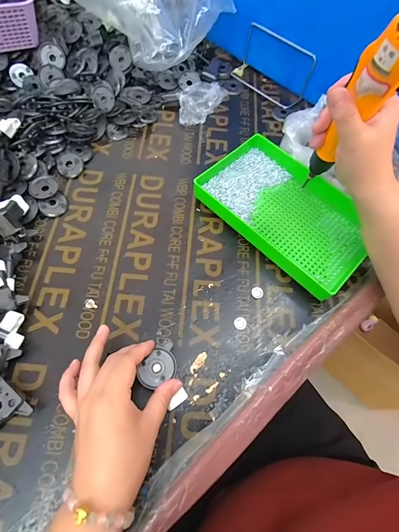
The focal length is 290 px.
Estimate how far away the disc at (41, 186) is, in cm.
43.6
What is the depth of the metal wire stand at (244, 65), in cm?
54.7
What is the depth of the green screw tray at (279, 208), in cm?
43.2
